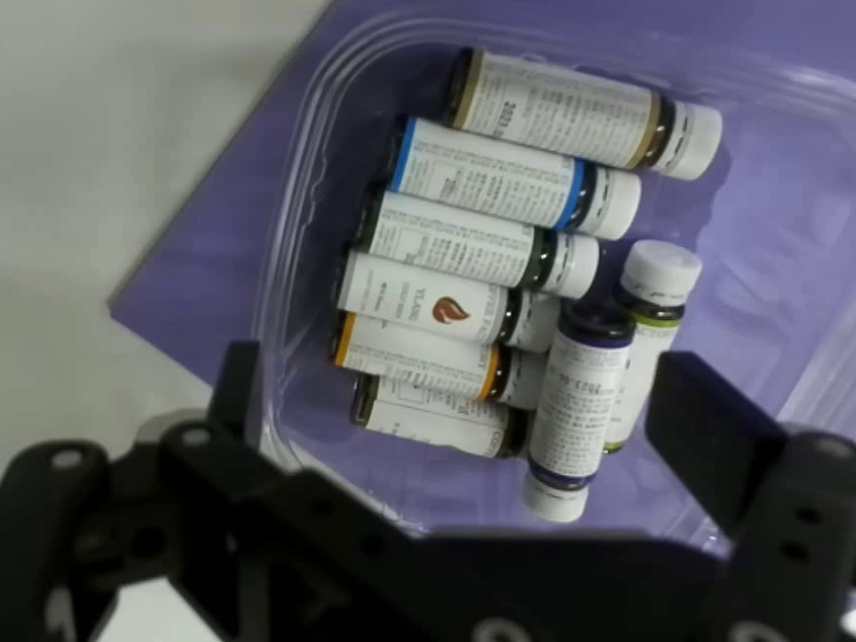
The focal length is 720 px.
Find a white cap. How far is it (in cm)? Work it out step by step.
Pixel: (663, 268)
Edge pixels: (649, 301), (672, 244)
Span in pixels = √((672 − 649)² + (301 − 244)²) = 61 px
Real span ≈ 2.0 cm
Distance = focal length × real span ÷ span in pixels = 720 × 2.0 ÷ 61 = 23.6 cm
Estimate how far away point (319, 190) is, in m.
0.252
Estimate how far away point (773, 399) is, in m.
0.265
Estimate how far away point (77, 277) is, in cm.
28.6
